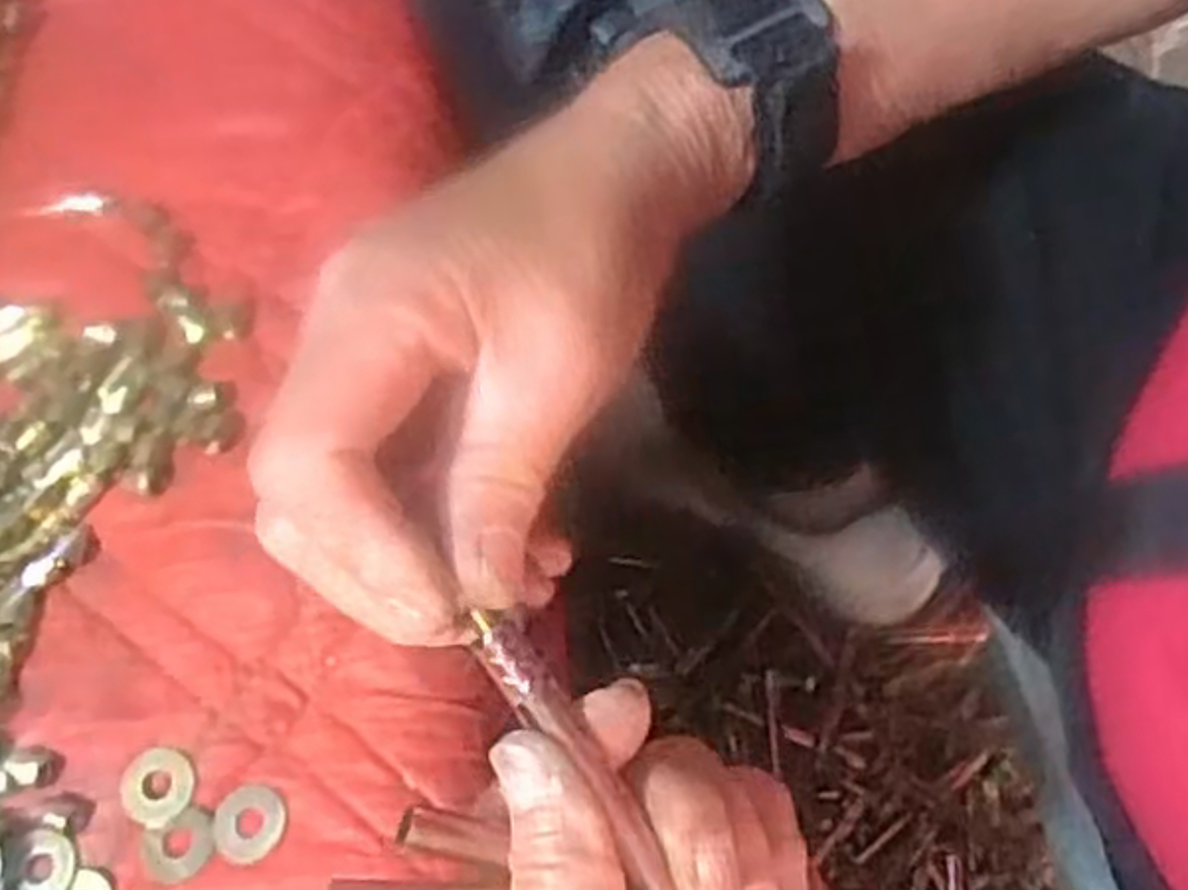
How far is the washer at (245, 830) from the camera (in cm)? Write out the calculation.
Edge pixels: (250, 783), (250, 866)
Actual size ≈ 2.4 cm
Size in the image = 866 - 783 = 83 px
Focal length ≈ 1300 px
Depth = focal length * actual size / size in the image = 1300 * 2.4 / 83 = 37.6 cm
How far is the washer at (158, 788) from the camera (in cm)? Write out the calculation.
Edge pixels: (158, 746), (158, 829)
Actual size ≈ 2.4 cm
Size in the image = 829 - 746 = 83 px
Depth = focal length * actual size / size in the image = 1300 * 2.4 / 83 = 37.6 cm
